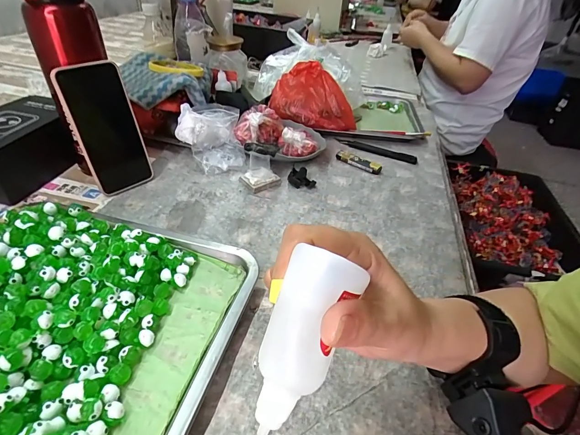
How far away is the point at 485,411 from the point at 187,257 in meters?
0.292

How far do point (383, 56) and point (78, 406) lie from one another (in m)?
1.190

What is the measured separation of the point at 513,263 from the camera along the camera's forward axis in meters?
0.766

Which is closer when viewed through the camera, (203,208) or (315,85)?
(203,208)

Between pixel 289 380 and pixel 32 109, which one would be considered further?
pixel 32 109

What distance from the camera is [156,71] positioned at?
585mm

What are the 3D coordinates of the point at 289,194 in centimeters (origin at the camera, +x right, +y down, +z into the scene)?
(-0.1, -3.4, 49.7)

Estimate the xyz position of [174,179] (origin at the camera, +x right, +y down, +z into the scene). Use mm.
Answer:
(-172, -56, 505)

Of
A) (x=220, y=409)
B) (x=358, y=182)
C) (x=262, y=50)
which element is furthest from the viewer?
(x=262, y=50)

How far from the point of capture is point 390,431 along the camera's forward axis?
26.1cm

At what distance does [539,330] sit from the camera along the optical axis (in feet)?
0.887

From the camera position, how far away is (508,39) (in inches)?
33.73

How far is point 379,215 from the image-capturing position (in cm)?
46.7

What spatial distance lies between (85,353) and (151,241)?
121 mm

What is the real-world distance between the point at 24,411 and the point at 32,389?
2.0cm

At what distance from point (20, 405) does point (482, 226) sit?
2.965 ft

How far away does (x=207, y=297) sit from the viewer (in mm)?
345

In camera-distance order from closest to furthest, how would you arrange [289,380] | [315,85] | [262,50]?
1. [289,380]
2. [315,85]
3. [262,50]

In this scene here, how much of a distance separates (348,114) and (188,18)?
0.387m

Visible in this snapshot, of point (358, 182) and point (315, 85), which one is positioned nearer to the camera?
point (358, 182)

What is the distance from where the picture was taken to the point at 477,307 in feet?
0.841

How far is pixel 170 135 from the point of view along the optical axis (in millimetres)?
580

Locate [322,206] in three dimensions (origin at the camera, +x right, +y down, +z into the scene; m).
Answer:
(0.045, -0.016, 0.476)
